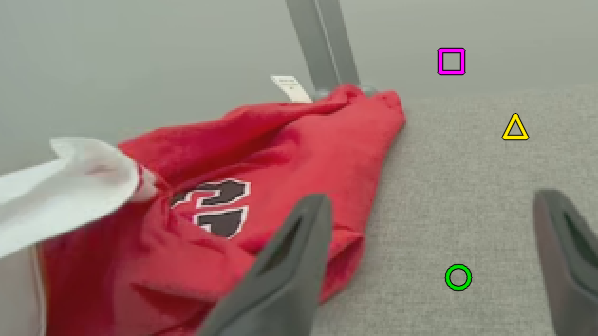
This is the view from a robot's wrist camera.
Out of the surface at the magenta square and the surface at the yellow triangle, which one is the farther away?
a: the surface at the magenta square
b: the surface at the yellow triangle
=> a
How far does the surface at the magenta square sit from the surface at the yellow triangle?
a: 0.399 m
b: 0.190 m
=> a
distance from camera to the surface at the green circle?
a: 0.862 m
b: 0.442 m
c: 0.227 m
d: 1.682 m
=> c
